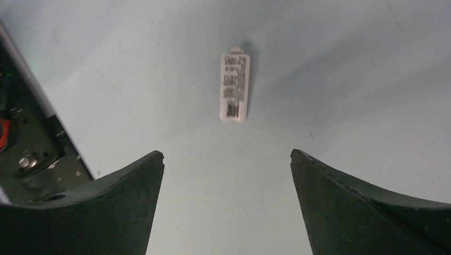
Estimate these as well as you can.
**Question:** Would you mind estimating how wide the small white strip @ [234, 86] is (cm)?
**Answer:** 2.4 cm

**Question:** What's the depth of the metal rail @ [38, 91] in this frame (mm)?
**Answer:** 237 mm

